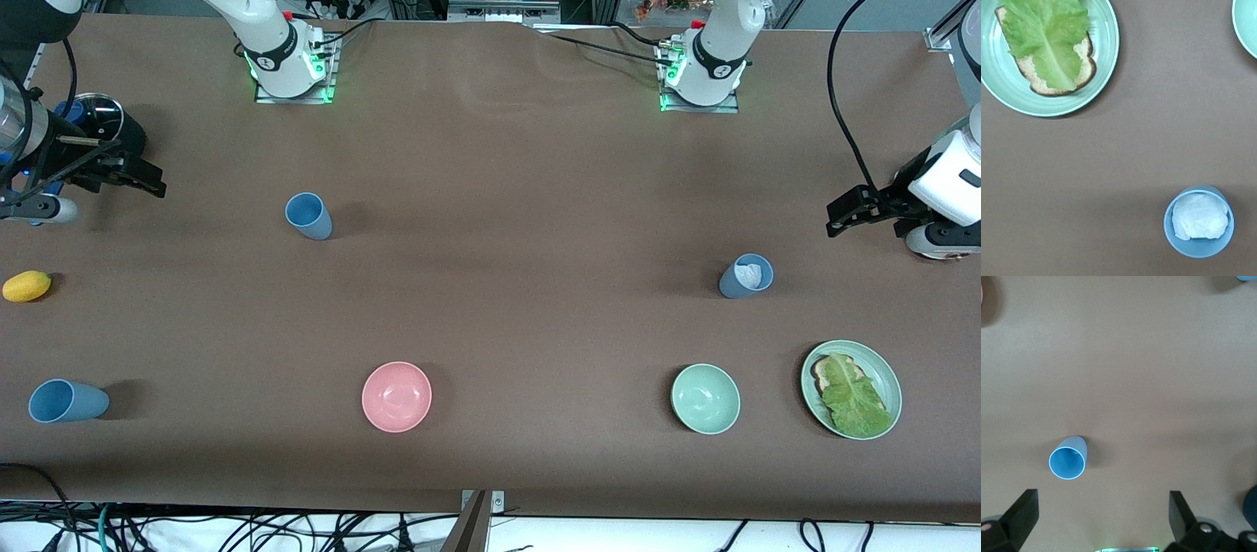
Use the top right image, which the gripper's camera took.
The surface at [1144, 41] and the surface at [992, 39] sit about 204 millimetres from each other.
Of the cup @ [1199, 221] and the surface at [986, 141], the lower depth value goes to the cup @ [1199, 221].
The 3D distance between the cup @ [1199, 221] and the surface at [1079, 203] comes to 183 millimetres.
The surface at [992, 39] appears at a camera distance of 590 millimetres.
